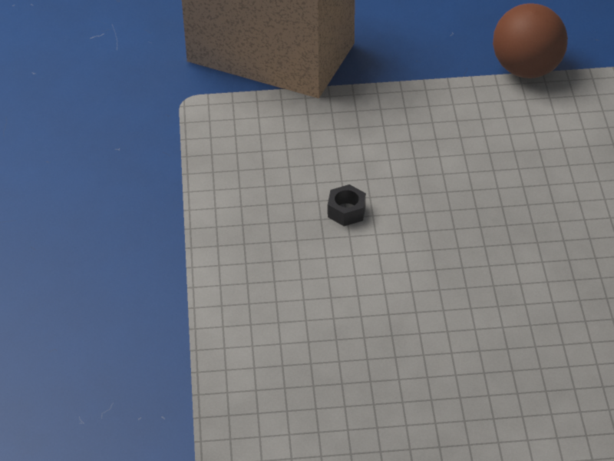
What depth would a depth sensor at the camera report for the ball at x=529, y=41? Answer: 91.1 cm
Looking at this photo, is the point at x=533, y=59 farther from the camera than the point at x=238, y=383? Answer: Yes
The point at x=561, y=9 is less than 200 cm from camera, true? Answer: Yes
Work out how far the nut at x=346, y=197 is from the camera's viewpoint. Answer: 87.0 cm
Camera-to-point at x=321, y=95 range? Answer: 93.4 cm
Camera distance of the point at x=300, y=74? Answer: 92.3 cm
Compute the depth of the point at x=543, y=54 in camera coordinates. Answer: 91.3 cm
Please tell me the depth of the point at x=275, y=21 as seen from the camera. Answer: 90.3 cm
